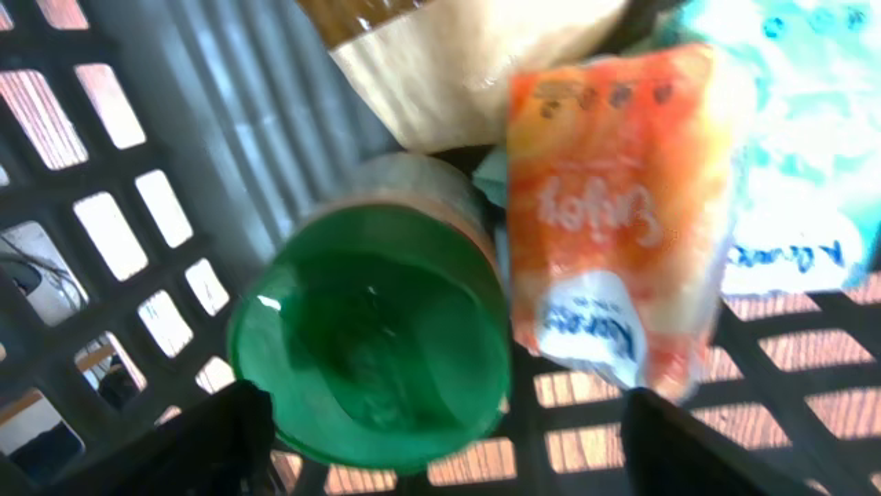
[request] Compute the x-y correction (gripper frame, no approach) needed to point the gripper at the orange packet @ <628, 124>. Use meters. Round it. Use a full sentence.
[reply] In the gripper's own frame, pointing the fingers straight at the orange packet @ <628, 124> calls for a shift of 0.04 m to the right and 0.05 m up.
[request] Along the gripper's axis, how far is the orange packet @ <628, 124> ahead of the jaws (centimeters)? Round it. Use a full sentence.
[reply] Measured along the approach axis, the fingertips are short of the orange packet @ <628, 124> by 2 cm.
